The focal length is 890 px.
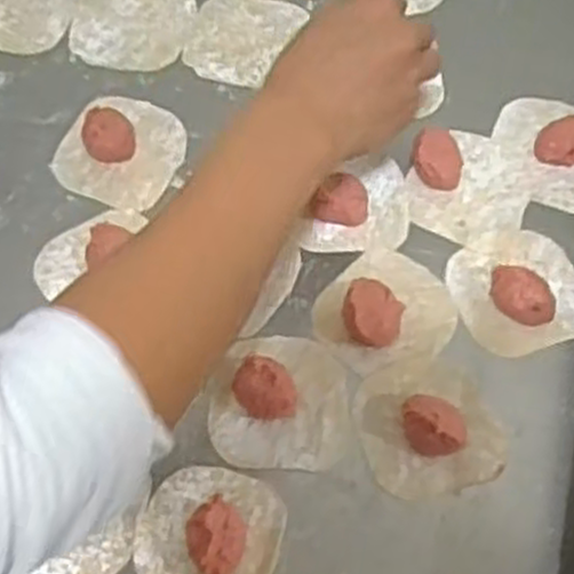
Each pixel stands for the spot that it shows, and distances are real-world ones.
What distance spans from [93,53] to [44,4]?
5.9 cm

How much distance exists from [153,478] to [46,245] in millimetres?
170

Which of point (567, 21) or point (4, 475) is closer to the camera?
point (4, 475)

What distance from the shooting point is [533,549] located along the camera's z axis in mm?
472

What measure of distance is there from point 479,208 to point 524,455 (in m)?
0.16

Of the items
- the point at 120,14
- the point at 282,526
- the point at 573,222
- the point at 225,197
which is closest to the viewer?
the point at 225,197

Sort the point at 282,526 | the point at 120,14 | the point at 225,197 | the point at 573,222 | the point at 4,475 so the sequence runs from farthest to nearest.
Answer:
the point at 120,14 → the point at 573,222 → the point at 282,526 → the point at 225,197 → the point at 4,475

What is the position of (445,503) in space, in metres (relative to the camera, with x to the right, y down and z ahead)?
(0.087, 0.119, 0.482)

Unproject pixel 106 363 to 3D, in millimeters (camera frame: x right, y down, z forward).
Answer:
(-65, 27, 322)

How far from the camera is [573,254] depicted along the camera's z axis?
0.56 m

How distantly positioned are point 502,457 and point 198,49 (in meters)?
0.35

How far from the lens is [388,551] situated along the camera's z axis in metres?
0.47

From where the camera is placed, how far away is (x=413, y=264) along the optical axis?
552 mm

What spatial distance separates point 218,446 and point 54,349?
0.657 ft

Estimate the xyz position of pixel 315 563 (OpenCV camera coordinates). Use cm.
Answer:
(1.5, 14.7, 46.7)

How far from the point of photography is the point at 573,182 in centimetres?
57.7

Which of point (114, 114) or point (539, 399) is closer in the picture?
point (539, 399)

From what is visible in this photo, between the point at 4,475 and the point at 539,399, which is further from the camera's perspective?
the point at 539,399

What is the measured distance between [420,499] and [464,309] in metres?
0.12

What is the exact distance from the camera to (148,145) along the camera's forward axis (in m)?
0.60

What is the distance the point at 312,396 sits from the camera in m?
0.51

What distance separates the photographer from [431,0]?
0.65 metres

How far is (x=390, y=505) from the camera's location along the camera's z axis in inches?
18.95
